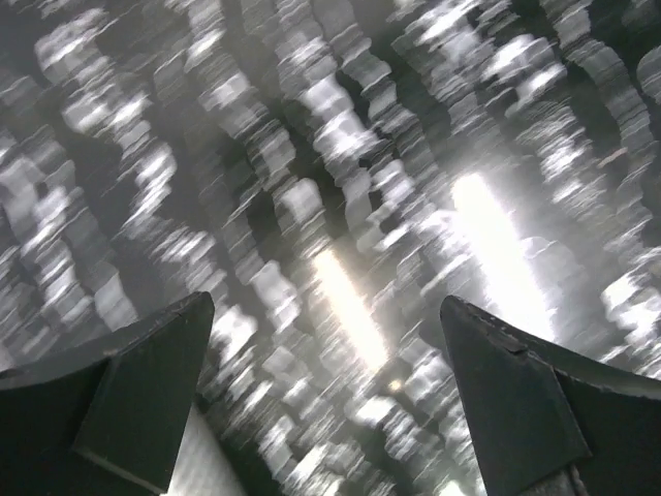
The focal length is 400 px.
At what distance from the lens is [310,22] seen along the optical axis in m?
0.296

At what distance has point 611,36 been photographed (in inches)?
10.66

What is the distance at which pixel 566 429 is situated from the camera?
0.071 metres

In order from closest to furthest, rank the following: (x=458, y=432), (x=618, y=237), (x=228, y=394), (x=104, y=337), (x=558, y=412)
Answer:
(x=558, y=412)
(x=104, y=337)
(x=618, y=237)
(x=458, y=432)
(x=228, y=394)

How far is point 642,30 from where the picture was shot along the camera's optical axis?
268 millimetres

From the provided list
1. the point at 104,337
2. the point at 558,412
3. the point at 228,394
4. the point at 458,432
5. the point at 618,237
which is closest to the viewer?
the point at 558,412

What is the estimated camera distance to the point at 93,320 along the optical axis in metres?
0.369

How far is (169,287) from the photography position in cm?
35.2

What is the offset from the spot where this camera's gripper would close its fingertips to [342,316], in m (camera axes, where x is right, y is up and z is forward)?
(0.011, -0.035, 0.186)

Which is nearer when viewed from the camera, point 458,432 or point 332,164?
point 332,164

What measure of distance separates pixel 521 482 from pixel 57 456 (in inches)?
3.64

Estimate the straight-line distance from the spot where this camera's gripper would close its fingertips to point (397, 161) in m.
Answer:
0.186

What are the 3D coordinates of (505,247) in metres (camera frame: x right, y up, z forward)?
(0.132, 0.003, 0.306)

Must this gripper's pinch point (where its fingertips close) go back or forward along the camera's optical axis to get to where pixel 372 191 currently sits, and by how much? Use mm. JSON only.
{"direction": "forward", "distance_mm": 163}

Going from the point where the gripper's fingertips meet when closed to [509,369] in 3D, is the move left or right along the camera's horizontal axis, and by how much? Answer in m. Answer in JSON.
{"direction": "right", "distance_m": 0.044}

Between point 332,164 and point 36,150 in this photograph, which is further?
point 36,150

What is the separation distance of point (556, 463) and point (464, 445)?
30.4cm

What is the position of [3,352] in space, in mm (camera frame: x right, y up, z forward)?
(-322, -99, 391)

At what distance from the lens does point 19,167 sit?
35.1cm

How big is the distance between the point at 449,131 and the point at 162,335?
0.843ft

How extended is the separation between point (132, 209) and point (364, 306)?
0.214 metres

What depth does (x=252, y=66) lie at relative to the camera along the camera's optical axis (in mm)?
308

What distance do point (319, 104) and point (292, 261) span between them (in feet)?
0.410

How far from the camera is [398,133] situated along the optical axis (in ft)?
0.990

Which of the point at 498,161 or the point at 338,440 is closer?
the point at 498,161

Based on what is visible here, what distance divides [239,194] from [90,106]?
14.6 centimetres

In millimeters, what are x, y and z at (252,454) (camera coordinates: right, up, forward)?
(-74, -188, 372)
